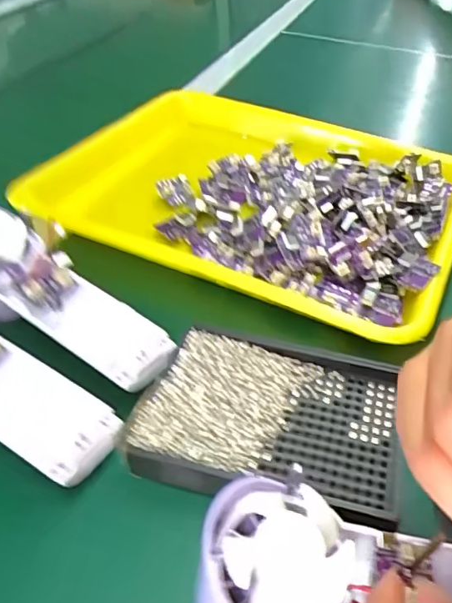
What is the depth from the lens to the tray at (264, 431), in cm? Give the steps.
Edges: (126, 419), (396, 472)
True size across the line of sight ≈ 14.7 cm
Apparent size = sqrt((396 - 126)^2 + (472 - 419)^2) = 275 px
Focal length ≈ 520 px
Distance from the camera = focal length * true size / apparent size = 520 * 14.7 / 275 = 27.8 cm
